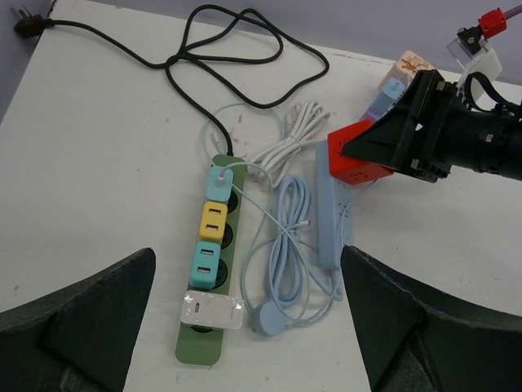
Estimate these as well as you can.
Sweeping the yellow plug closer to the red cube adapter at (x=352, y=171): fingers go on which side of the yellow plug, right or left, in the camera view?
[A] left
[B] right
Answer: A
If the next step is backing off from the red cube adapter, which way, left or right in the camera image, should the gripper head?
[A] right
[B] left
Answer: B
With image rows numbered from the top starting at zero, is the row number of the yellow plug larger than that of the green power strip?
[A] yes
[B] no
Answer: B
